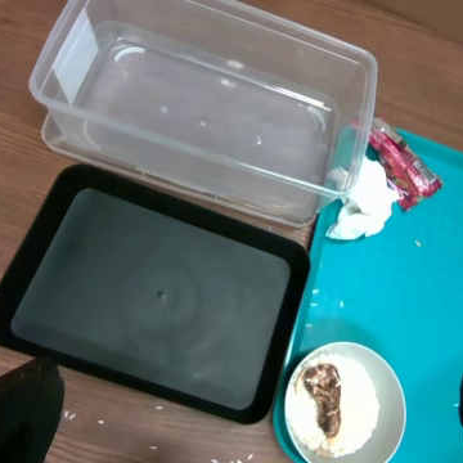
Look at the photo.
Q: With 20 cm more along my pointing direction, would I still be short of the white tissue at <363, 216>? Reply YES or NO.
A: YES
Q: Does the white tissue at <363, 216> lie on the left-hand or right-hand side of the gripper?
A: right
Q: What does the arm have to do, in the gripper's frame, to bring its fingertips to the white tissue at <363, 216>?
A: right by 11.3 cm, then down by 12.1 cm, then forward by 36.5 cm
